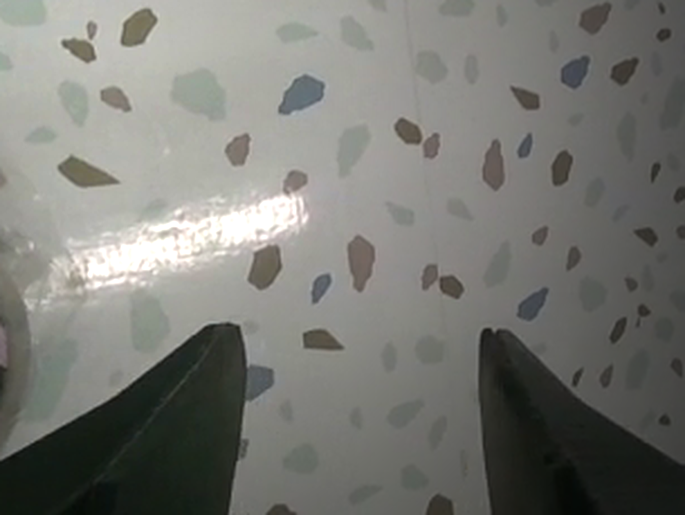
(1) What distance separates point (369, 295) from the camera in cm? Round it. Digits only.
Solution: 33
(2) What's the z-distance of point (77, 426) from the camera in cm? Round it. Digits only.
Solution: 10
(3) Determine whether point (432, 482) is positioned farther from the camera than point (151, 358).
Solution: yes
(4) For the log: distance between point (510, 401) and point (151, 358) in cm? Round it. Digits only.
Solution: 20
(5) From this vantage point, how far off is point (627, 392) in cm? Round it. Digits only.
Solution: 43
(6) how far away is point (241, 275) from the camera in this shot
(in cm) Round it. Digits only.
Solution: 30
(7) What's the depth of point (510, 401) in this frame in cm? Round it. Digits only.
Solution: 11
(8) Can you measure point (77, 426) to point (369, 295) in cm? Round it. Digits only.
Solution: 23
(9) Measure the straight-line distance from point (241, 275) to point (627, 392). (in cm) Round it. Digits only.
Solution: 22
